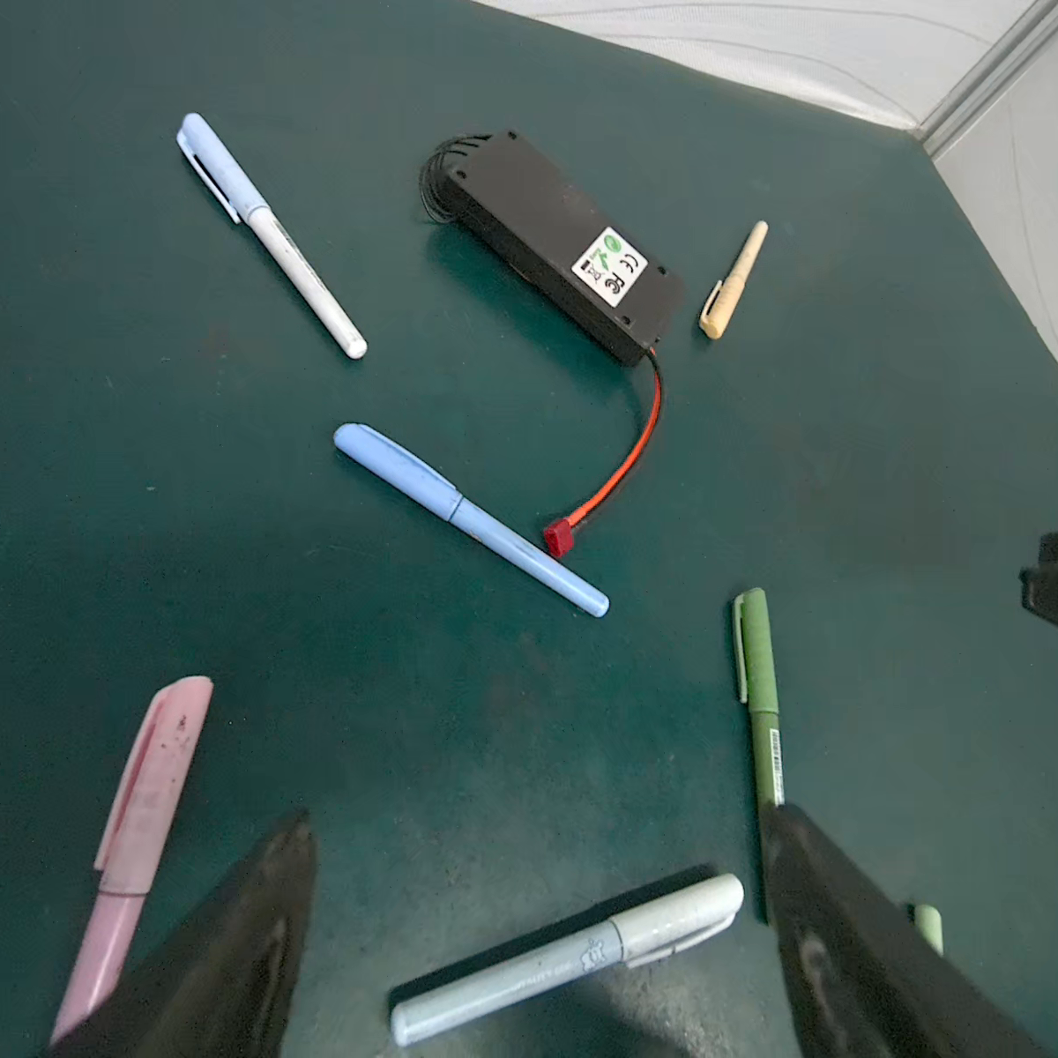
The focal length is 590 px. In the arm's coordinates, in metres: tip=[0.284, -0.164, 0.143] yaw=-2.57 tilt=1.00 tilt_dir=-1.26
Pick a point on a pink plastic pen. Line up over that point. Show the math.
Pink plastic pen: at (138, 824)
Going straight down, the gripper lands at: (384, 846)
Error right in the picture ≈ -0.074 m
Error up in the picture ≈ 0.006 m
Picture right, in the arm's axes = (cos(yaw), sin(yaw)) = (cos(-2.57), sin(-2.57)) = (-0.841, -0.541)
Picture up, in the arm's axes = (-sin(yaw), cos(yaw)) = (0.541, -0.841)
Move = error right · picture right + error up · picture up = -0.074 · (-0.841, -0.541) + 0.006 · (0.541, -0.841) = (0.065, 0.035) m
Target = tip + move = (0.284, -0.164) + (0.065, 0.035) = (0.349, -0.129) m
Length of the move = √(0.065² + 0.035²) = 0.074 m
Already lined up (within 0.02 m)? 0.074 ≥ 0.02, so no
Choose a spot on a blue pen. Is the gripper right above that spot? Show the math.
Blue pen: at (362, 443)
Going straight down, the gripper lands at: (384, 846)
Error right in the picture ≈ -0.026 m
Error up in the picture ≈ 0.142 m
Picture right, in the arm's axes = (cos(yaw), sin(yaw)) = (cos(-2.57), sin(-2.57)) = (-0.841, -0.541)
Picture up, in the arm's axes = (-sin(yaw), cos(yaw)) = (0.541, -0.841)
Move = error right · picture right + error up · picture up = -0.026 · (-0.841, -0.541) + 0.142 · (0.541, -0.841) = (0.099, -0.105) m
Target = tip + move = (0.284, -0.164) + (0.099, -0.105) = (0.383, -0.269) m
Length of the move = √(0.099² + (-0.105)²) = 0.144 m
Lined up (within 0.02 m)? 0.144 ≥ 0.02, so no
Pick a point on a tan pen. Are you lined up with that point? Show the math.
Tan pen: at (720, 302)
Going straight down, the gripper lands at: (384, 846)
Error right in the picture ≈ 0.183 m
Error up in the picture ≈ 0.291 m
Picture right, in the arm's axes = (cos(yaw), sin(yaw)) = (cos(-2.57), sin(-2.57)) = (-0.841, -0.541)
Picture up, in the arm's axes = (-sin(yaw), cos(yaw)) = (0.541, -0.841)
Move = error right · picture right + error up · picture up = 0.183 · (-0.841, -0.541) + 0.291 · (0.541, -0.841) = (0.004, -0.344) m
Target = tip + move = (0.284, -0.164) + (0.004, -0.344) = (0.288, -0.508) m
Length of the move = √(0.004² + (-0.344)²) = 0.344 m
Lined up (within 0.02 m)? 0.344 ≥ 0.02, so no
